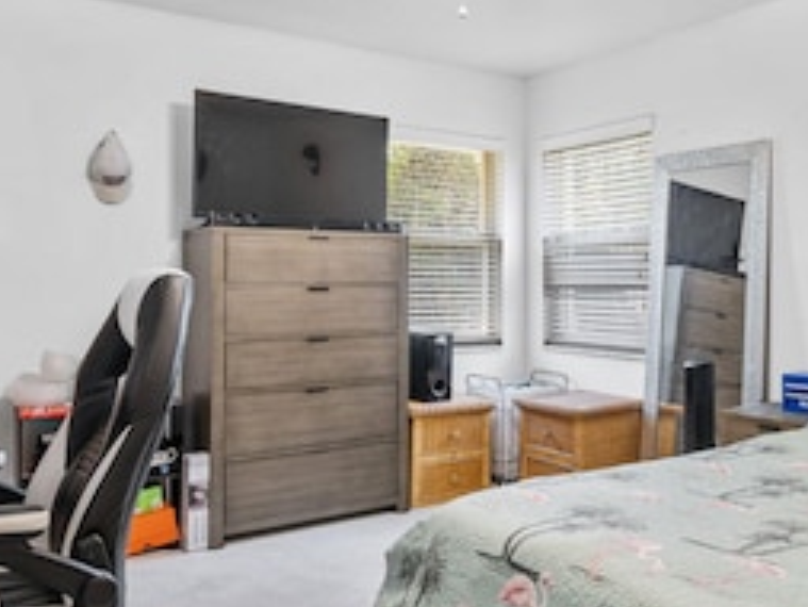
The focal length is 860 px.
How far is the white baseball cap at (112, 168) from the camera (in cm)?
393.0
